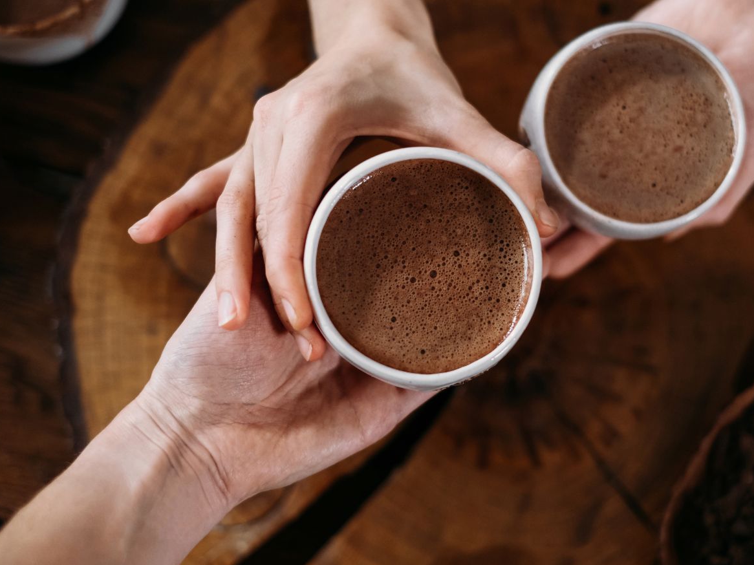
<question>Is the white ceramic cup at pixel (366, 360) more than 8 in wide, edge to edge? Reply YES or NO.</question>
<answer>NO</answer>
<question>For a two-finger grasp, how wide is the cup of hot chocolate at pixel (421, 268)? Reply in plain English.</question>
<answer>I'd estimate 3.3 in.</answer>
